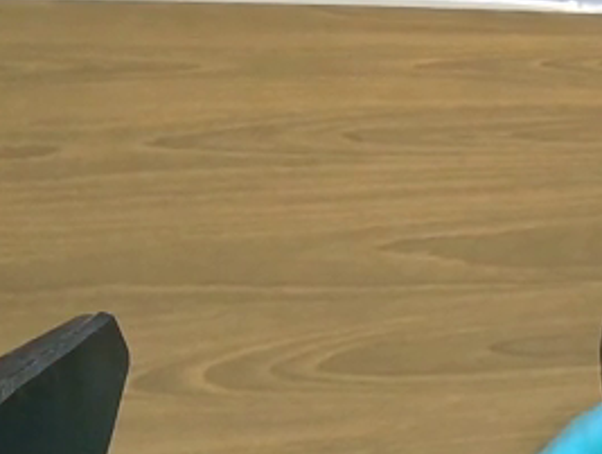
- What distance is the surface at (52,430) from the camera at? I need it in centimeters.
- 12.5 cm
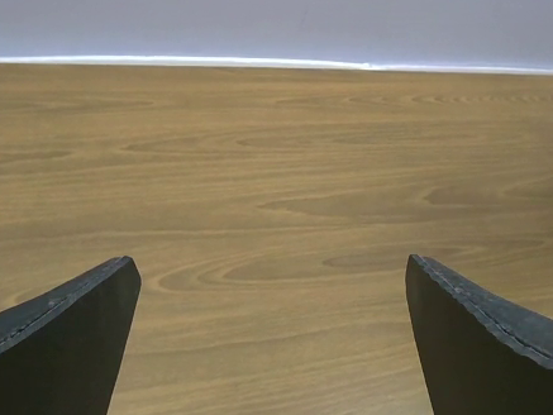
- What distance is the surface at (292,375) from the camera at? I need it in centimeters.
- 39.9 cm
